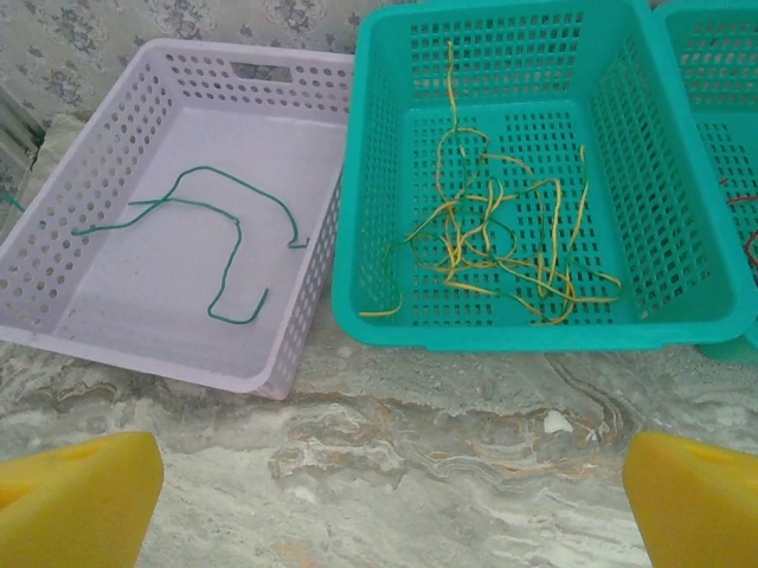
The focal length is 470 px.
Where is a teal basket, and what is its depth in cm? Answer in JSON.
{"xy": [557, 77], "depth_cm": 48.7}
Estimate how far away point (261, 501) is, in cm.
34.8
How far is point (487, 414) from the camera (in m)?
0.367
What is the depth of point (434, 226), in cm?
44.9
